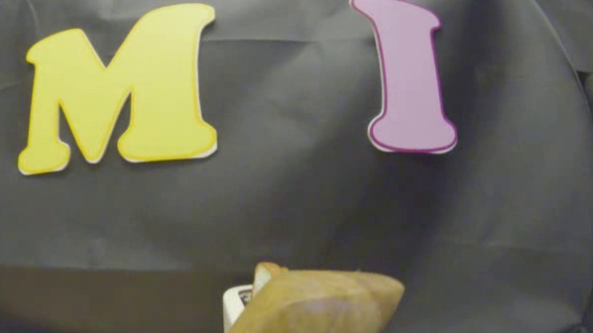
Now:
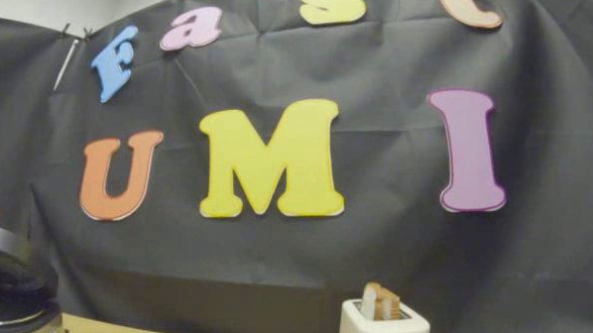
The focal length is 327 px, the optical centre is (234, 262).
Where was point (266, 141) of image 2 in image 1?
[107, 61]
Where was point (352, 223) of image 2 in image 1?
[232, 169]
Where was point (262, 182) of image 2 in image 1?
[97, 117]
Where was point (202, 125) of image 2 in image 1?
[30, 53]
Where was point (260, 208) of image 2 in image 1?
[94, 154]
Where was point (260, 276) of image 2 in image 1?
[100, 255]
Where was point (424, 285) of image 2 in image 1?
[344, 259]
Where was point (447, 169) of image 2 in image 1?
[378, 92]
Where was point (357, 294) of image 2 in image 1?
[245, 279]
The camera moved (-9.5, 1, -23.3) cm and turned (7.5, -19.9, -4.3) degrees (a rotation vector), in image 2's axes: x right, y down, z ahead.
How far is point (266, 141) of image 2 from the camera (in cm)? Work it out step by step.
In image 1: (107, 61)
Lens distortion: too large to triangulate
Depth by eye ≈ 71.8 cm
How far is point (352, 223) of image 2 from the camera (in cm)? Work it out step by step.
In image 1: (232, 169)
Lens distortion: too large to triangulate
Depth by eye ≈ 65.3 cm
